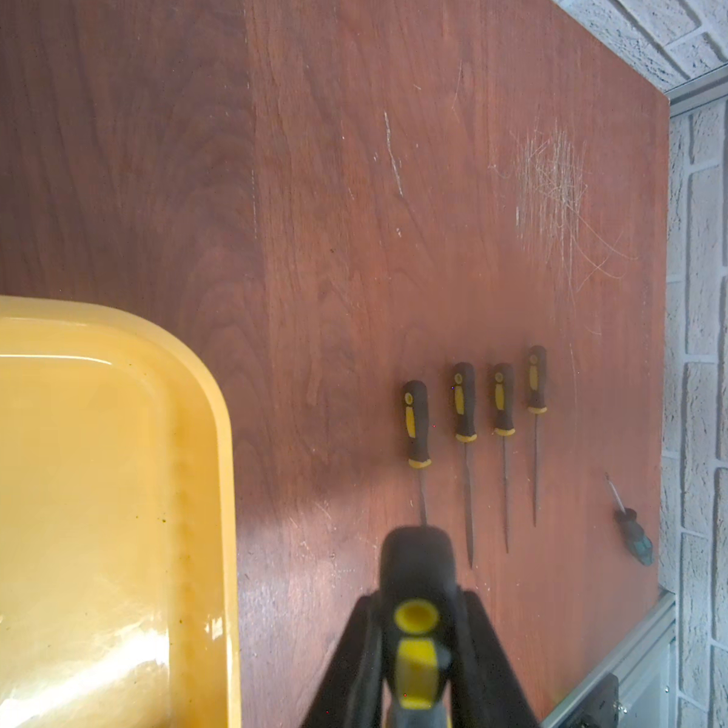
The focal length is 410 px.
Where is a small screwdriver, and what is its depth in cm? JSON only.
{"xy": [503, 372], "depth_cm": 36.2}
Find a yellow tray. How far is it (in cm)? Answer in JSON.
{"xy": [42, 577], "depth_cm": 18.5}
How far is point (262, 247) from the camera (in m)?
0.241
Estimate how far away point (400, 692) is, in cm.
7.4
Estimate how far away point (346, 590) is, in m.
0.287
